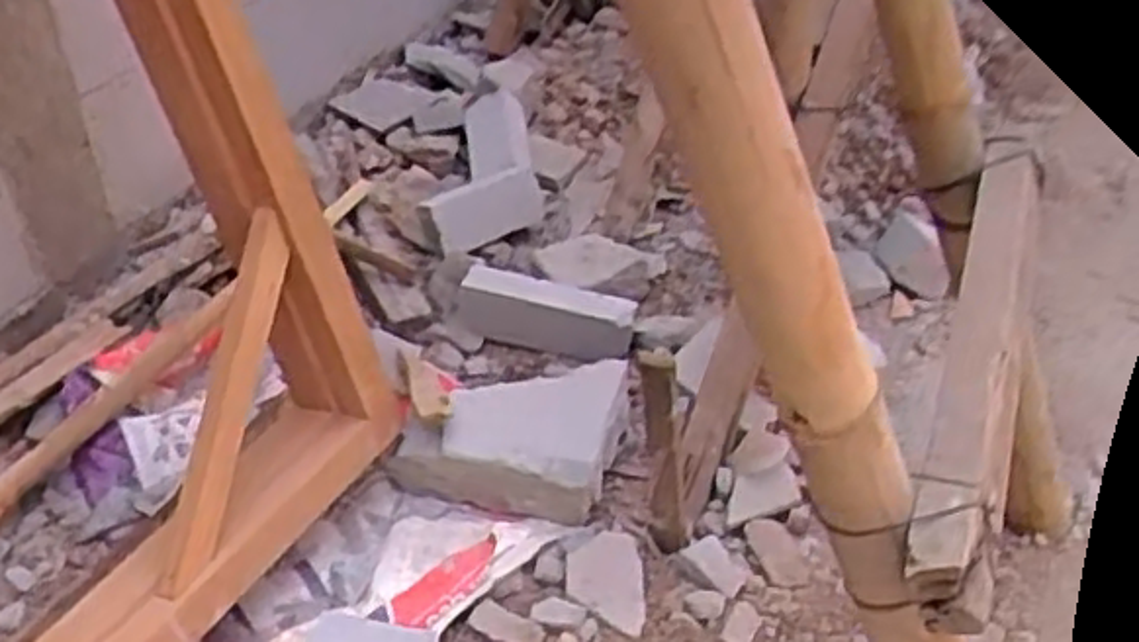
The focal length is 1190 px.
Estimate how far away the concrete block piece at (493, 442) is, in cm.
124.5
